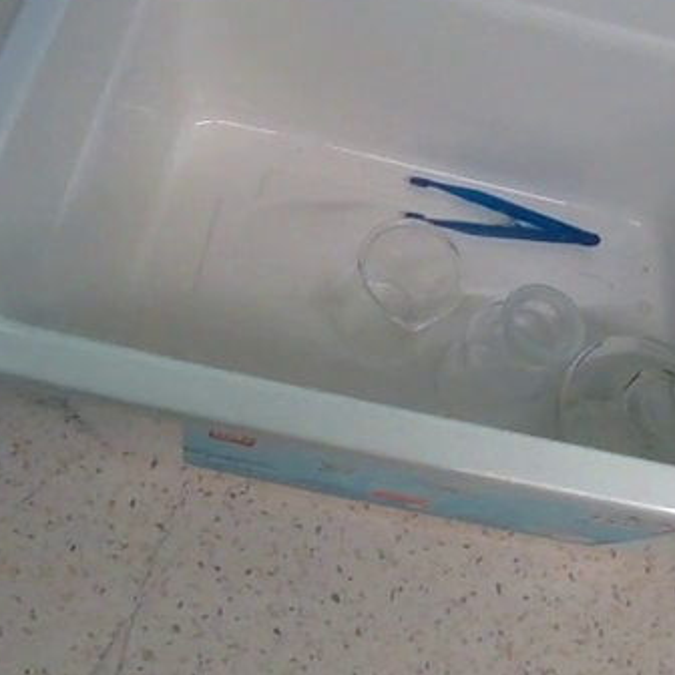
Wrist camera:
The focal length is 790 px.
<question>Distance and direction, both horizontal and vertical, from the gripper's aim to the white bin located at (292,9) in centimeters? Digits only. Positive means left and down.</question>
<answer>+2.0, -1.2</answer>
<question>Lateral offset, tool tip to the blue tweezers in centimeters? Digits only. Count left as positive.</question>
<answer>-10.7</answer>
